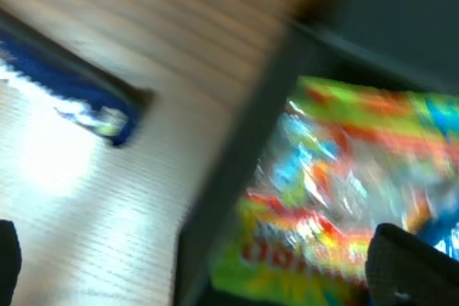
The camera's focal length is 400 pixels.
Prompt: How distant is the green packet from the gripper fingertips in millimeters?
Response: 198 mm

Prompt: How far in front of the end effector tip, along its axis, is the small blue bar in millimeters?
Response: 151 mm

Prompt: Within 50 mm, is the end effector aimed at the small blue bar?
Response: no

